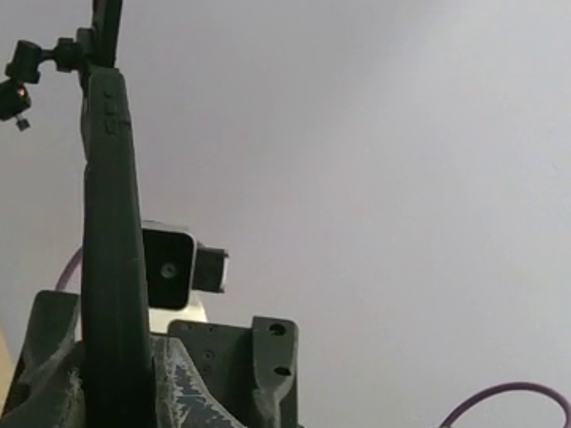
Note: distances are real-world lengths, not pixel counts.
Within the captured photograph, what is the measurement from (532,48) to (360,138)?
0.228 metres

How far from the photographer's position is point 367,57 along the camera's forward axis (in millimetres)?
895

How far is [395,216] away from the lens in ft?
2.852

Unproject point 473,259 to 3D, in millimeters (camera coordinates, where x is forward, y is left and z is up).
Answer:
(859, -219, -55)

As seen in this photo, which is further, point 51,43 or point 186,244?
point 51,43

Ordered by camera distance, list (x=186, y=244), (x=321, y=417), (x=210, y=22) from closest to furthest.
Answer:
(x=186, y=244)
(x=321, y=417)
(x=210, y=22)

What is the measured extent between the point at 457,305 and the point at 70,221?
1.636ft

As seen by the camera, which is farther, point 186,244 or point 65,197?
point 65,197

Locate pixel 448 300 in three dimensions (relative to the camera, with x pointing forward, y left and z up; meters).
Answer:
(0.854, -0.189, -0.104)

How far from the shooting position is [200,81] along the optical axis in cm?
89.8

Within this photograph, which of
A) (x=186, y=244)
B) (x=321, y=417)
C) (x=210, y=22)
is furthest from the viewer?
(x=210, y=22)

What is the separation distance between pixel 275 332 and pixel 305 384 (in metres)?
0.549

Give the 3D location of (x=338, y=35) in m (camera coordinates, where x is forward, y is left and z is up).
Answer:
(0.899, -0.063, 0.226)

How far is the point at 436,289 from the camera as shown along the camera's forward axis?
85.7cm

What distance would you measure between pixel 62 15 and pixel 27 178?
0.767ft

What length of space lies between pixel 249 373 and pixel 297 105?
62.9cm

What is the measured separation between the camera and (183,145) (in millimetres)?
889

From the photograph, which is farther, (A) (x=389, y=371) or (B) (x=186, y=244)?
(A) (x=389, y=371)

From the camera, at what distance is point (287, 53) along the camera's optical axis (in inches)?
35.40

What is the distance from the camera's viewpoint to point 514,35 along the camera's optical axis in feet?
2.921

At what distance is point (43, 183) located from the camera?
0.887 m

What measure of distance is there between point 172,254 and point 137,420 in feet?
0.772

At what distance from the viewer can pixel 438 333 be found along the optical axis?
850mm
